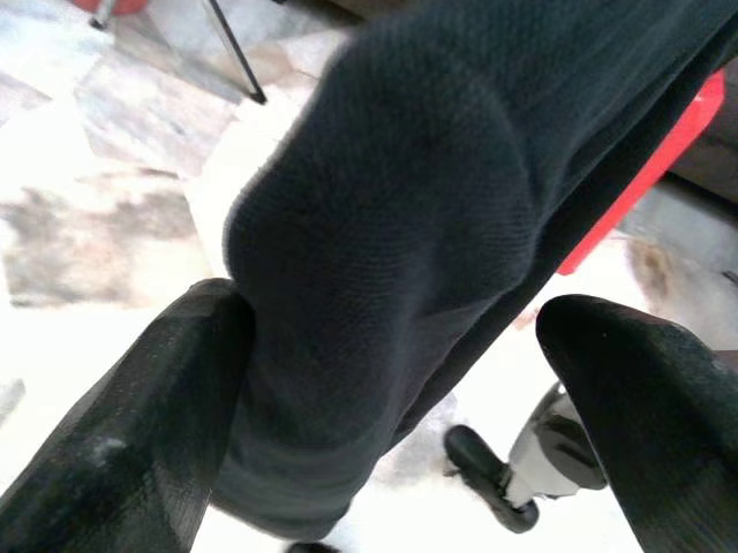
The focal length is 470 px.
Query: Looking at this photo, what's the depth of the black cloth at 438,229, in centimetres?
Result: That's 6.3 centimetres.
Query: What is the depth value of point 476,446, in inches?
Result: 30.5 inches or so.
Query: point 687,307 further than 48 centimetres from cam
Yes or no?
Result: Yes.
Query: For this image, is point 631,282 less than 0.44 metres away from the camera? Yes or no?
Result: No.
